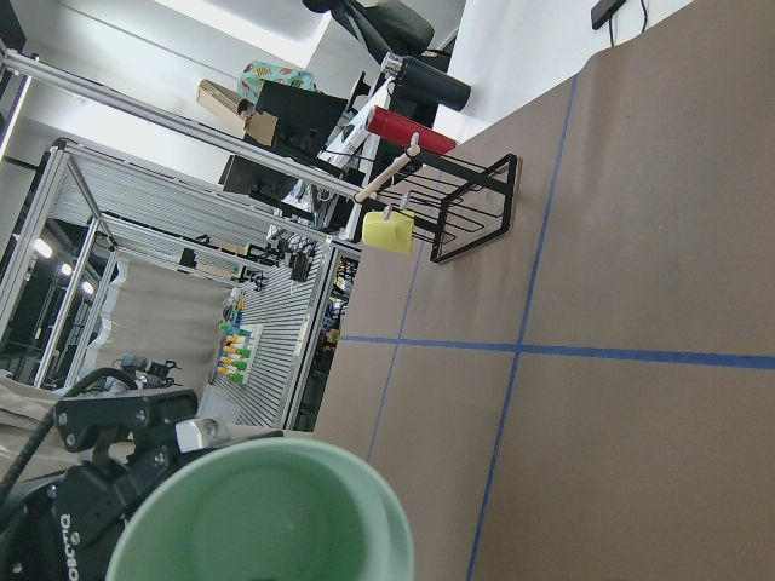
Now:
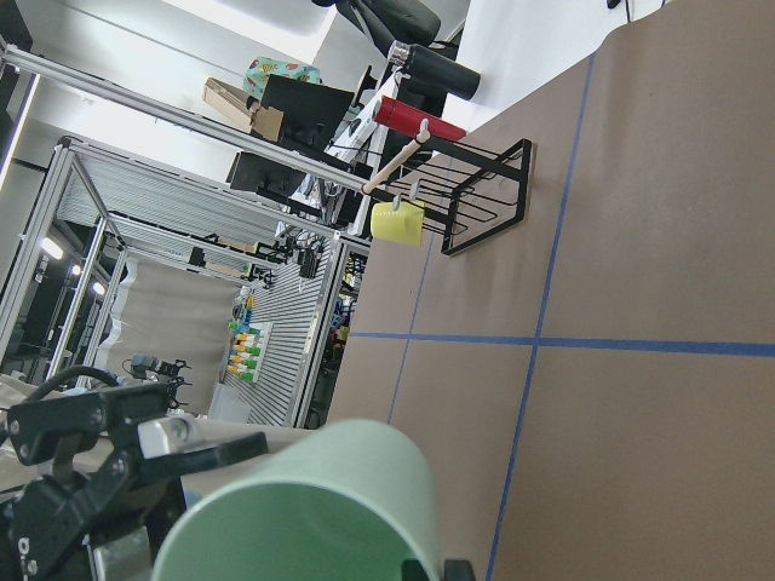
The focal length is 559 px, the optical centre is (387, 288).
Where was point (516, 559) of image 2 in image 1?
[496, 556]
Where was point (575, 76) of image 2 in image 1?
[559, 96]
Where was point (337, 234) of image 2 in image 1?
[329, 238]
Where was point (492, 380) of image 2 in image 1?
[476, 385]
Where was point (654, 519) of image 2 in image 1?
[622, 517]
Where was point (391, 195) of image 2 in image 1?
[382, 204]
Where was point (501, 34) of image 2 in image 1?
[492, 48]
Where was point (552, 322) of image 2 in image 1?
[533, 330]
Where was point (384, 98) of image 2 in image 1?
[377, 108]
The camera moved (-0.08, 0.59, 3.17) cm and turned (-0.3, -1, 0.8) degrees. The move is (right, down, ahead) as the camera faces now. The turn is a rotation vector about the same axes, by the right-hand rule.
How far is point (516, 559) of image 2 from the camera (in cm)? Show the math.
In image 1: (496, 556)
Lens distortion: small
With the camera's turn undone = (496, 556) rotated by (0.3, 1, -0.8) degrees = (510, 552)
Shift in y = 552 - 559 = -7 px, too small to triangulate
Depth: about 61.5 cm
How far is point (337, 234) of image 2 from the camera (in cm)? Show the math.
In image 1: (329, 238)
Lens distortion: small
With the camera's turn undone = (329, 238) rotated by (0.3, 1, -0.8) degrees = (338, 236)
Shift in y = 236 - 234 = 2 px, too small to triangulate
Depth: about 207.8 cm
